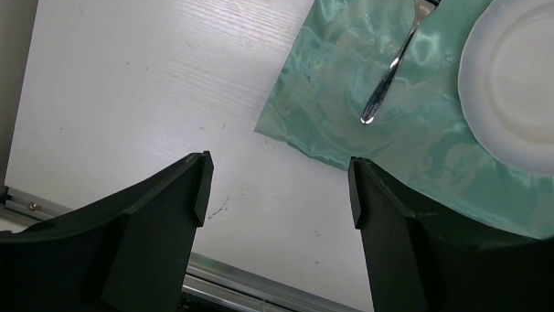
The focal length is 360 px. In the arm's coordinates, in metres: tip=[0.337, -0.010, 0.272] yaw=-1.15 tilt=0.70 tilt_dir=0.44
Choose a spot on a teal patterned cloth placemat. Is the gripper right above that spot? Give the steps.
Teal patterned cloth placemat: at (419, 138)
Going straight down, the gripper lands at: (291, 96)
Gap right in the image ≈ 0.143 m
Gap up in the image ≈ -0.046 m
Image right, in the arm's axes = (cos(yaw), sin(yaw)) = (cos(-1.15), sin(-1.15)) = (0.408, -0.913)
Image up, in the arm's axes = (-sin(yaw), cos(yaw)) = (0.913, 0.408)
Move = gap right × image right + gap up × image up = 0.143 × (0.408, -0.913) + (-0.046) × (0.913, 0.408) = (0.016, -0.149) m
Goal = tip + move = (0.337, -0.010) + (0.016, -0.149) = (0.353, -0.159) m
Distance to move = √(0.016² + (-0.149)²) = 0.150 m
Lined up (within 0.02 m)? 0.150 ≥ 0.02, so no
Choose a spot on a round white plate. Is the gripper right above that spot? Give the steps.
Round white plate: at (523, 58)
Going straight down, the gripper lands at: (291, 96)
Gap right in the image ≈ 0.245 m
Gap up in the image ≈ 0.044 m
Image right, in the arm's axes = (cos(yaw), sin(yaw)) = (cos(-1.15), sin(-1.15)) = (0.408, -0.913)
Image up, in the arm's axes = (-sin(yaw), cos(yaw)) = (0.913, 0.408)
Move = gap right × image right + gap up × image up = 0.245 × (0.408, -0.913) + 0.044 × (0.913, 0.408) = (0.140, -0.206) m
Goal = tip + move = (0.337, -0.010) + (0.140, -0.206) = (0.477, -0.216) m
Distance to move = √(0.140² + (-0.206)²) = 0.249 m
Lined up (within 0.02 m)? 0.249 ≥ 0.02, so no
